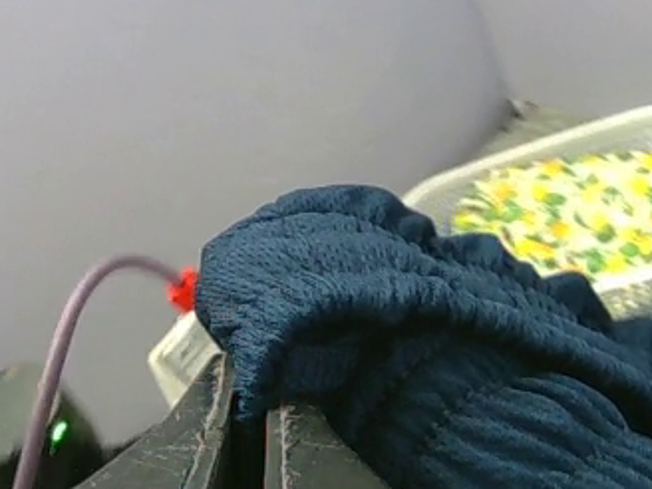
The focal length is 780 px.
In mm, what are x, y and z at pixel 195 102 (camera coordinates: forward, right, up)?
(846, -141, 153)

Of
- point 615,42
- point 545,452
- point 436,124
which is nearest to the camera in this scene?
point 545,452

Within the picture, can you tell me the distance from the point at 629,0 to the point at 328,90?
34.5 centimetres

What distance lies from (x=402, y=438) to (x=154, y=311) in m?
0.785

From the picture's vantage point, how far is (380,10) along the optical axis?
96.1 centimetres

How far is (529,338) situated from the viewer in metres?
0.144

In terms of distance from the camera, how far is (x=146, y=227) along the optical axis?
0.853 m

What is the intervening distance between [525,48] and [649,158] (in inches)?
11.17

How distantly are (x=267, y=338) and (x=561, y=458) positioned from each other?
0.056 metres

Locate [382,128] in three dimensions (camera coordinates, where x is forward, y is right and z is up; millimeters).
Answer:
(1019, 72, 149)

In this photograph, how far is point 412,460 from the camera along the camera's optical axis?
0.136 m

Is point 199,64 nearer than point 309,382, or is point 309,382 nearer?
point 309,382

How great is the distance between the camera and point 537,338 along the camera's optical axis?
0.144m

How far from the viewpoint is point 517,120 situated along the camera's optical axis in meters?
1.141

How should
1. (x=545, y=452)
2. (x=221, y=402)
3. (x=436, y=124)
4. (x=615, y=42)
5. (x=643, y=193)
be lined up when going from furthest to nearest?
(x=436, y=124), (x=615, y=42), (x=643, y=193), (x=545, y=452), (x=221, y=402)

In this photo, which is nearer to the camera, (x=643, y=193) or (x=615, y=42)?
(x=643, y=193)

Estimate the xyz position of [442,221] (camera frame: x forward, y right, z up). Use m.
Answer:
(0.945, 0.138, 0.026)

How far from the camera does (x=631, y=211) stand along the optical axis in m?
0.809

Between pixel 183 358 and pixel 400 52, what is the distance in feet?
2.290

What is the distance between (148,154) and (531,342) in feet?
2.397

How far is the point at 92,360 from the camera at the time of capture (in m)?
0.862

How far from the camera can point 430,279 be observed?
145mm

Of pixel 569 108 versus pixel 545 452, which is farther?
pixel 569 108
